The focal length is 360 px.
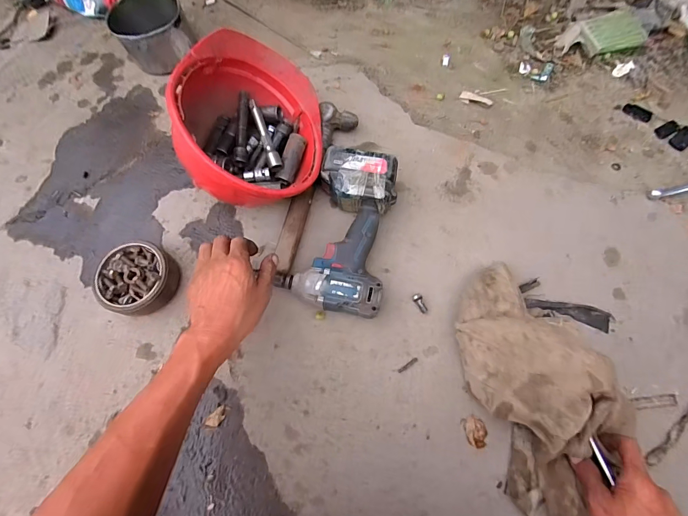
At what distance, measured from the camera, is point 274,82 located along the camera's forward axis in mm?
579

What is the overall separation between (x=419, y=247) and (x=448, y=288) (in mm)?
78

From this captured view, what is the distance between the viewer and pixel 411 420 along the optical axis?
1.603 ft

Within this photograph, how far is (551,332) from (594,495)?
0.179 m

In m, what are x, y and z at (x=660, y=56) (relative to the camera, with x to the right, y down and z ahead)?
(0.603, -0.383, 0.688)

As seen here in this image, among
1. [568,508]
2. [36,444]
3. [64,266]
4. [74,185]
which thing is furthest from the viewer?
[74,185]

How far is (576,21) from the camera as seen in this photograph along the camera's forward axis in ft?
2.329

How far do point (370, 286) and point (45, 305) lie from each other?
49.6cm

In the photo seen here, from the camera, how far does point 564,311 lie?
0.532 m

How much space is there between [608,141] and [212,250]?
0.690 meters

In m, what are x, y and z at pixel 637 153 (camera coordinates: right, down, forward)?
(0.510, -0.182, 0.628)

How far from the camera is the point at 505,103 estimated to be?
66.8cm

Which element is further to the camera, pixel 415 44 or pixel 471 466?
pixel 415 44

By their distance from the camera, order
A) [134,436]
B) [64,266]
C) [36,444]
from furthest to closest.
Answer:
[64,266]
[36,444]
[134,436]

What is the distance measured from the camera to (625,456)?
0.414 metres

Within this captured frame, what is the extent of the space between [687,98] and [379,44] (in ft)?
1.900

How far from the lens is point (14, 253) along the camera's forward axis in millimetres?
587

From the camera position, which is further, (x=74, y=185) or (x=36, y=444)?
(x=74, y=185)

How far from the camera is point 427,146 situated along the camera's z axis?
63.5cm

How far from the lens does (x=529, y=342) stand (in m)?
0.442

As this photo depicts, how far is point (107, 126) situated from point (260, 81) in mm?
334

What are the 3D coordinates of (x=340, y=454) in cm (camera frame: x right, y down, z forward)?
(-0.5, 25.8, 47.6)

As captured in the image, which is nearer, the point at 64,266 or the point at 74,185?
the point at 64,266
